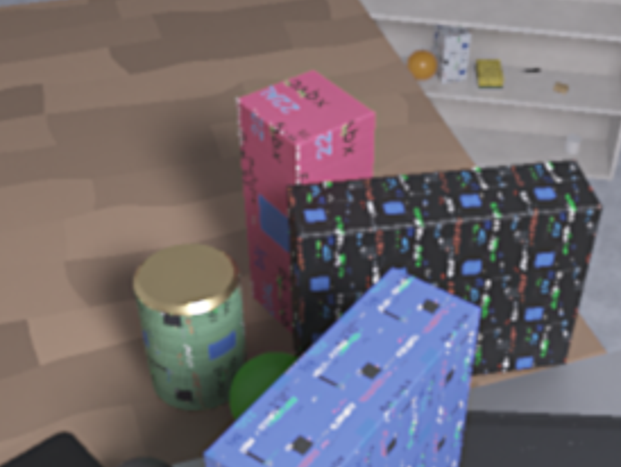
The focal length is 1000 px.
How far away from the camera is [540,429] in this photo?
735mm

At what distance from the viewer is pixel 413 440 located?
544 mm

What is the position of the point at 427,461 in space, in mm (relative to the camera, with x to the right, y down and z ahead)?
(69, 134, 580)

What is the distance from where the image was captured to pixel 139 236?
0.925 meters

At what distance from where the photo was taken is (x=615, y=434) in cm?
73.0

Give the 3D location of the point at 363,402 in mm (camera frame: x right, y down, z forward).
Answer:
(27, 85, 499)

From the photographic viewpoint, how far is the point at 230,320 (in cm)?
71.9

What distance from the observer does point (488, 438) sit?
0.729m

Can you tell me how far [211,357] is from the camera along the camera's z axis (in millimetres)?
726

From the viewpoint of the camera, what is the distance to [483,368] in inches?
30.60

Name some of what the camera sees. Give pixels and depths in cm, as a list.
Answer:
- box (454, 245): 69.0 cm
